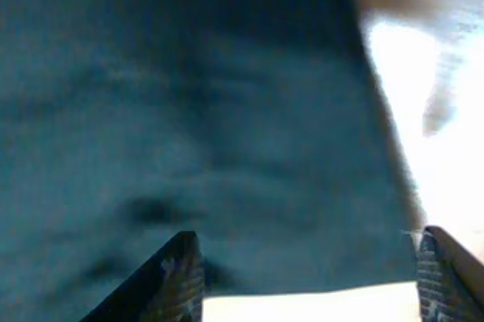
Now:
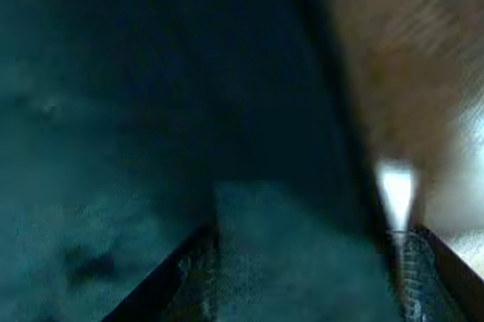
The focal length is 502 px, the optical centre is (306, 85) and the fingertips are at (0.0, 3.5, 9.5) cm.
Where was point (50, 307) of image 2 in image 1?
[109, 250]
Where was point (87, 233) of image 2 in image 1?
[144, 186]
